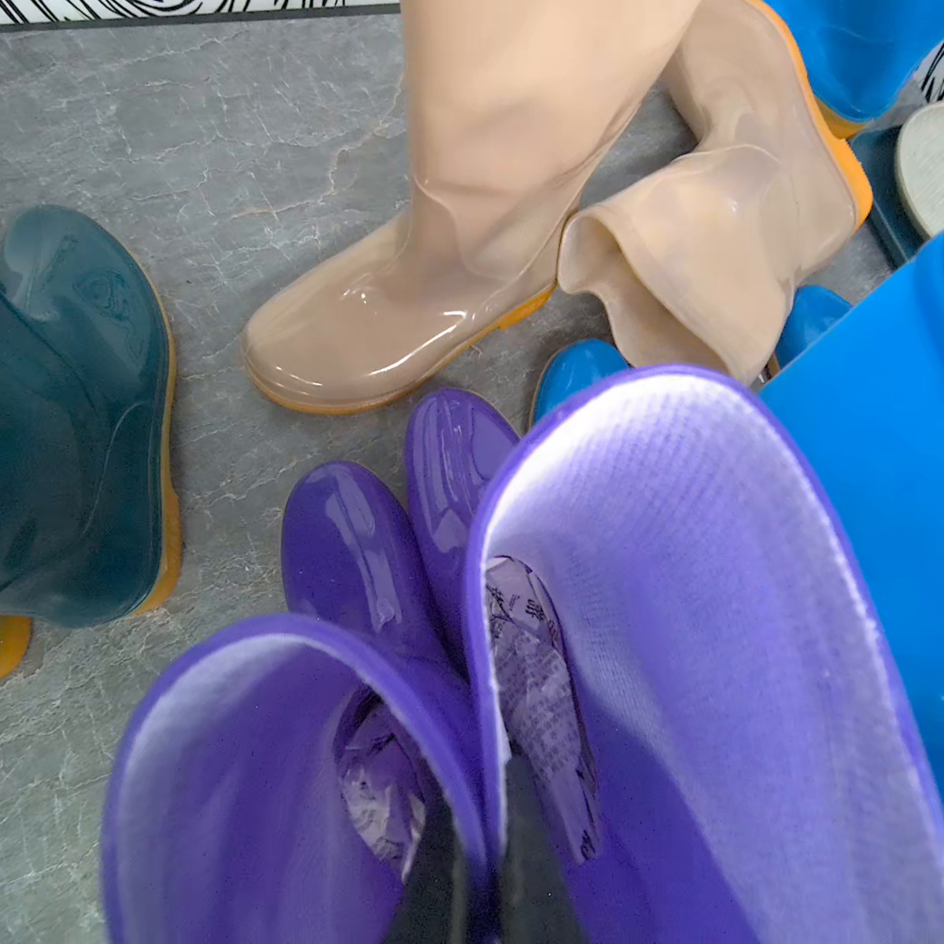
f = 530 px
Operator: camera view, up or down, to get the fingers pointed at the tan boot at column 692, row 253
Robot: Up.
Operator: Where does the tan boot at column 692, row 253 sit, left or right, with respect to the gripper?
Robot: Right.
Operator: How far do the arm's fingertips sit from the glossy purple rubber boot at column 462, row 440?
Robot: Roughly 0.242 m.
Operator: From the tips of the fingers, how far forward along the approach axis is the tan boot at column 692, row 253?
Robot: Roughly 0.306 m.
